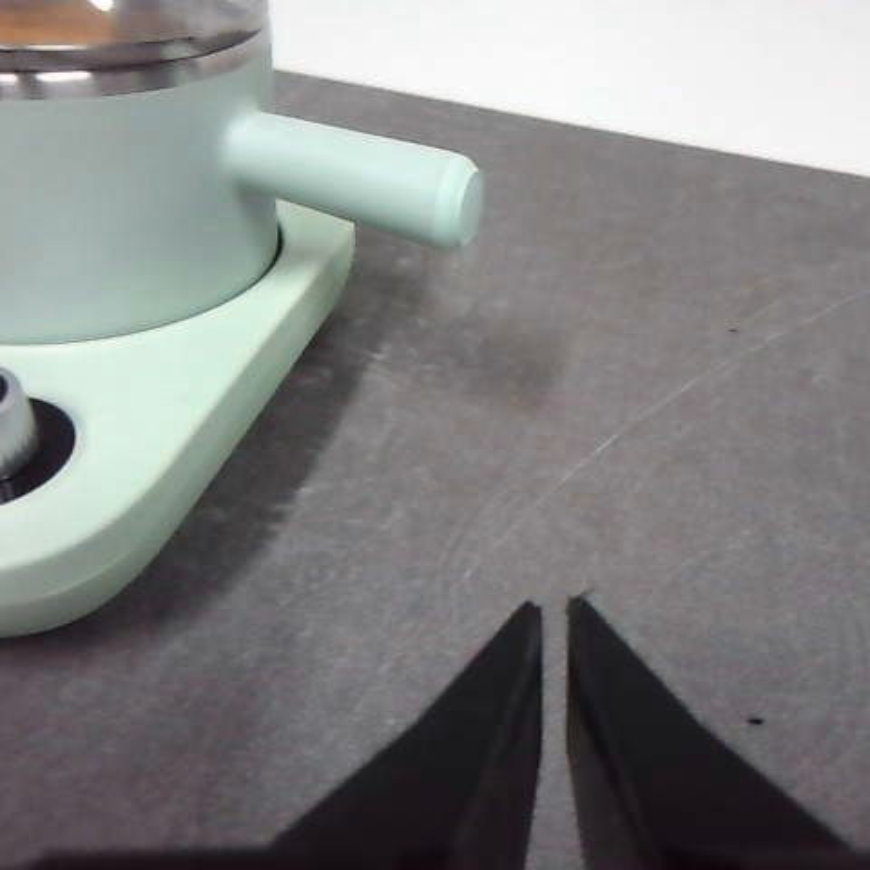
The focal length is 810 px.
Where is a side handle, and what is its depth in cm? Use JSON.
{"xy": [417, 191], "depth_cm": 26.5}
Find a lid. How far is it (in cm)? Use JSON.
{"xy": [31, 44], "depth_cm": 22.3}
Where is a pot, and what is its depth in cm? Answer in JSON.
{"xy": [127, 162], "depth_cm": 24.9}
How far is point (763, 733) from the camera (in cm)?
25.9
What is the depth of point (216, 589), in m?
0.272
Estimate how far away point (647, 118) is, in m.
0.680
